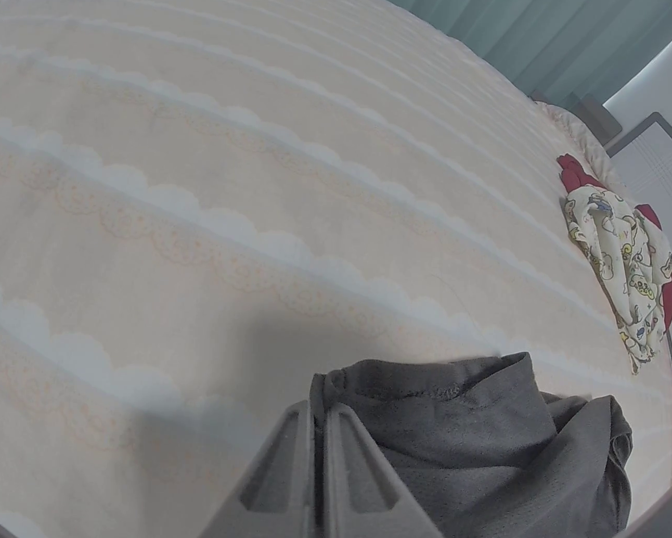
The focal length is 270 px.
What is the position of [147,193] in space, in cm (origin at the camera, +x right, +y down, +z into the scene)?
(-8.7, -3.6, 10.6)

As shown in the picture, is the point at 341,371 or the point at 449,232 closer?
the point at 341,371

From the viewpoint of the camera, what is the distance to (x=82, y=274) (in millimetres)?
81

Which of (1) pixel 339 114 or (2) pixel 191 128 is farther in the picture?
(1) pixel 339 114

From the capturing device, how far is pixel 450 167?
22.6cm

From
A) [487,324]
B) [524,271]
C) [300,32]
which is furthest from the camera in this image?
[300,32]

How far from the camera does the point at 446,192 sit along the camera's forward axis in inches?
8.01

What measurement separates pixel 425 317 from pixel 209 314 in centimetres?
10.7

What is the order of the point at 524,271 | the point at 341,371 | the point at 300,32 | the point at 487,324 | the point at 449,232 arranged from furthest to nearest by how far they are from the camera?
the point at 300,32, the point at 524,271, the point at 449,232, the point at 487,324, the point at 341,371

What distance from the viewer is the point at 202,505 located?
6.8cm

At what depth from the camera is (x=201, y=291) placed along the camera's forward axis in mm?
101

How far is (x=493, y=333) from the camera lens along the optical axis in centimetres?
16.0

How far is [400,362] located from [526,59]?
1646mm

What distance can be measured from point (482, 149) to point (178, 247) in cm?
33.3

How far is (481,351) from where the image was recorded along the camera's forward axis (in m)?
0.149

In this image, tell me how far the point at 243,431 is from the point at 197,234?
83 millimetres

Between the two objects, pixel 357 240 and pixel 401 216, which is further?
pixel 401 216

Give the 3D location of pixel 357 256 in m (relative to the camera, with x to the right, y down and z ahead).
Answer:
(0.011, -0.006, 0.140)

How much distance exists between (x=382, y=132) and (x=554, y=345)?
226 millimetres

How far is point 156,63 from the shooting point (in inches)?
5.66

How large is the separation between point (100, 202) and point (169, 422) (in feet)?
0.326

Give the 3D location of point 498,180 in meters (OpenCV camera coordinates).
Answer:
(0.177, -0.095, 0.263)

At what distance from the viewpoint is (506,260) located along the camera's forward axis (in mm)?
201
